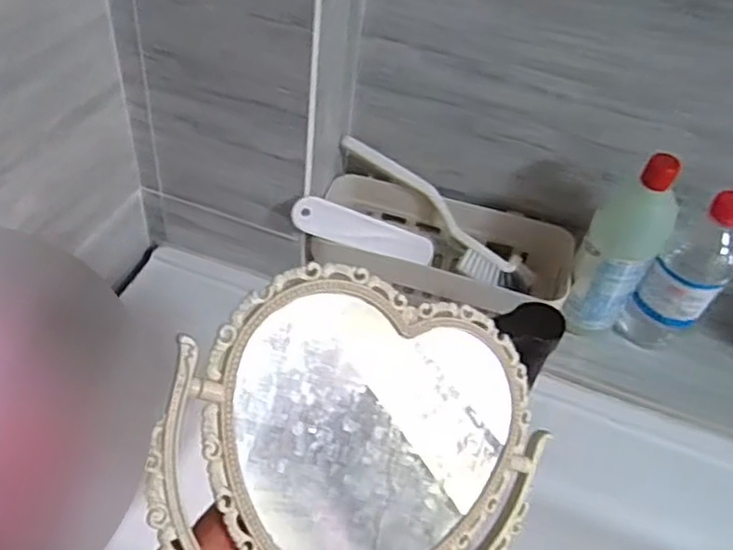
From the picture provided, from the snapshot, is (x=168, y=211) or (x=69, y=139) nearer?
(x=69, y=139)

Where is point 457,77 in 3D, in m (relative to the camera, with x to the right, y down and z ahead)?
(0.085, -0.186, 0.648)

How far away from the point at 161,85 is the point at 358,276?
41.3 centimetres

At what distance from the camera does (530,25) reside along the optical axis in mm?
589

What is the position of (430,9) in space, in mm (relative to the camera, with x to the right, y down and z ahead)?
(56, -235, 610)

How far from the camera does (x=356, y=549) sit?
304 millimetres

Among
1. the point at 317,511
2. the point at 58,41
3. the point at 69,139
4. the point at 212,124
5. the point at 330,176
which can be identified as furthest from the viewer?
the point at 330,176

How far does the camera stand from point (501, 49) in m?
0.613

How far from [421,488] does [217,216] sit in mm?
471

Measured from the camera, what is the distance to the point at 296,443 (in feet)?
0.948

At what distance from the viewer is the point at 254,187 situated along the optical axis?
670 mm

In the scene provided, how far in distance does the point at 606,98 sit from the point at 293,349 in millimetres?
433

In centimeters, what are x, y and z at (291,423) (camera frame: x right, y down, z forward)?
(-3.3, 6.5, 28.8)

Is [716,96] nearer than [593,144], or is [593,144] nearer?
[716,96]

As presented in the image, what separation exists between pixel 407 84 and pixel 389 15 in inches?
2.85

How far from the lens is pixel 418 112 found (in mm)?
699

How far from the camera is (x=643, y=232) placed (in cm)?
60.1

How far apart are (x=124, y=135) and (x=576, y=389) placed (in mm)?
533

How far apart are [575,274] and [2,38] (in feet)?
1.716

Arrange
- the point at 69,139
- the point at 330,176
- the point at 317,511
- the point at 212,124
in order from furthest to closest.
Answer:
the point at 330,176, the point at 212,124, the point at 69,139, the point at 317,511

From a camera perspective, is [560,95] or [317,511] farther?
[560,95]

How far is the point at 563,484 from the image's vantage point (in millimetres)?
690

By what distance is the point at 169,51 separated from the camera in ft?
1.955
